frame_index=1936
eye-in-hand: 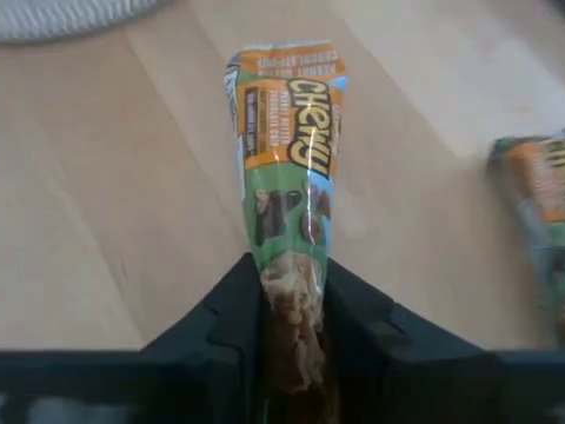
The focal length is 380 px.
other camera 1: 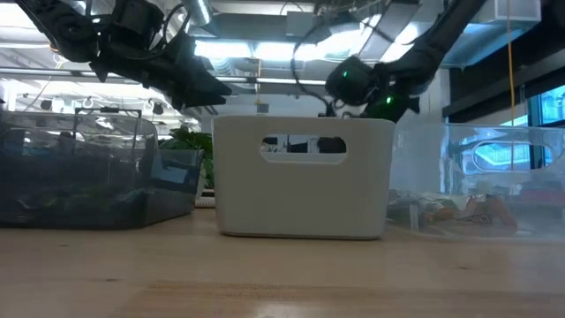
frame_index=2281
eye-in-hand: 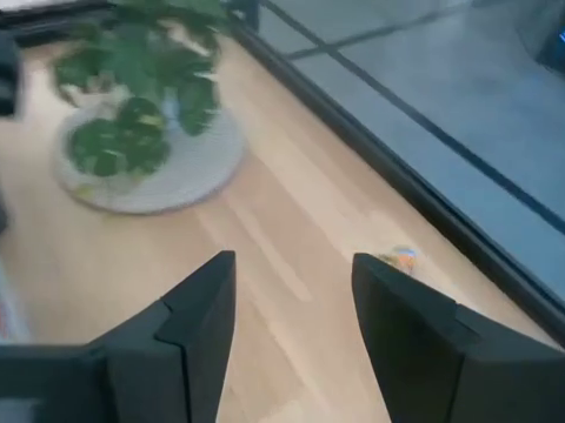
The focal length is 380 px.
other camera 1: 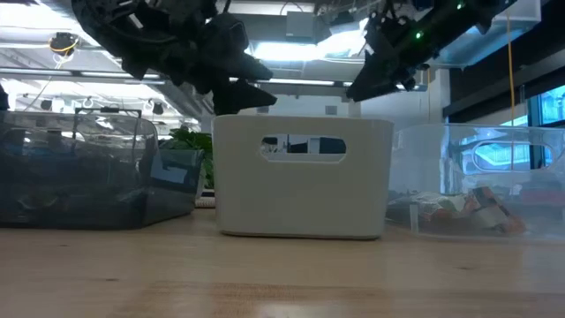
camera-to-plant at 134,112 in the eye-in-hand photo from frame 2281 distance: 31.8 cm
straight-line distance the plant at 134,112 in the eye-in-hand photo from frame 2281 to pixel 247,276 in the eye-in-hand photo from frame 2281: 17.1 cm
